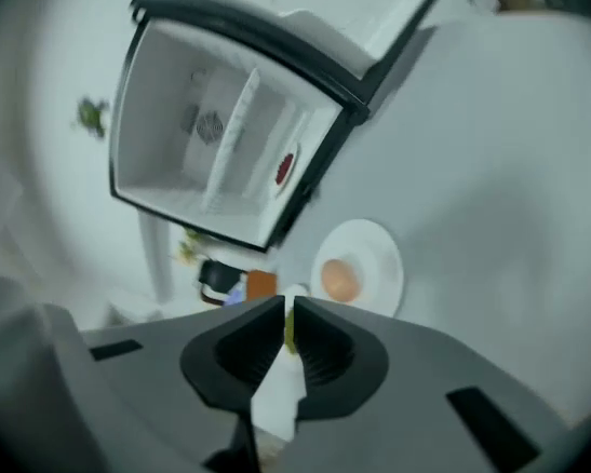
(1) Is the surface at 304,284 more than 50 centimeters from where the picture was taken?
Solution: No
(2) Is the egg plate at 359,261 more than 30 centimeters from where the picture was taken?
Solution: No
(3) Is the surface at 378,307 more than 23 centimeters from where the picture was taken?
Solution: No
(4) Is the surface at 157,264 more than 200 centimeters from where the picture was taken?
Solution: No
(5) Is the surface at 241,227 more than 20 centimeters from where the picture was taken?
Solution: Yes
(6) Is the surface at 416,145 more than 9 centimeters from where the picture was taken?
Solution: Yes
